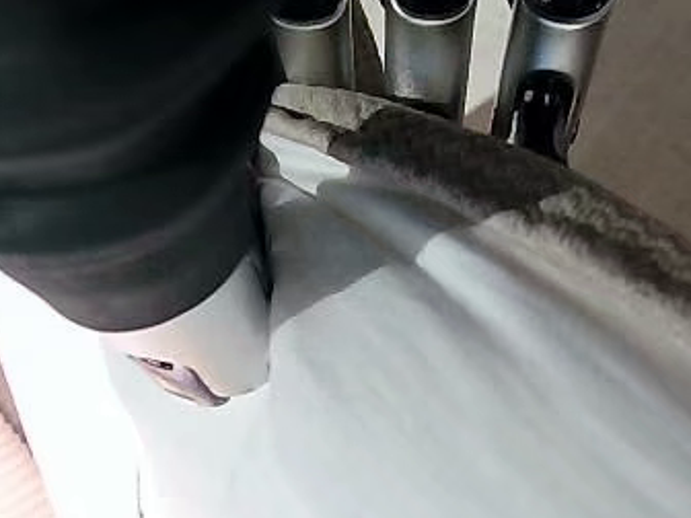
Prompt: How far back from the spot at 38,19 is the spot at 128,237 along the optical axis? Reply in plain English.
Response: Compared with the spot at 38,19, the spot at 128,237 is farther from the lens by 2.4 cm.

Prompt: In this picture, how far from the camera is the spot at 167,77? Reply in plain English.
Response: Along the camera's viewing axis, the spot at 167,77 is 7.3 cm out.

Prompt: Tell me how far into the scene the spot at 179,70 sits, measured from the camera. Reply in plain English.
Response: Judging by eye, the spot at 179,70 is 7.3 cm from the camera.

